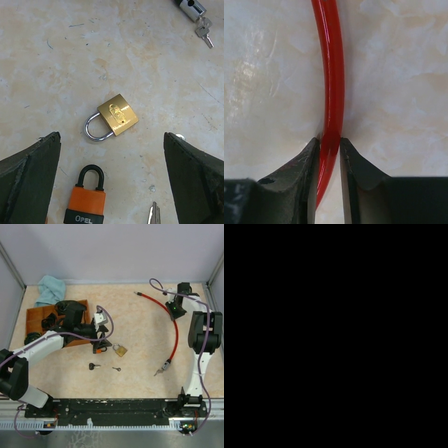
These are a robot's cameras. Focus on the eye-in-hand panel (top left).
What left-right shift would put the TCP in line with the orange padlock at (87, 200), in millimetres? Positive means right. -> -29
What left-right shift would put the TCP in line with the brass padlock at (113, 116), in millimetres? Count right as positive. -> 2
how far ahead of the gripper tips is the brass padlock at (113, 116) along its axis
(in millimetres) -> 91
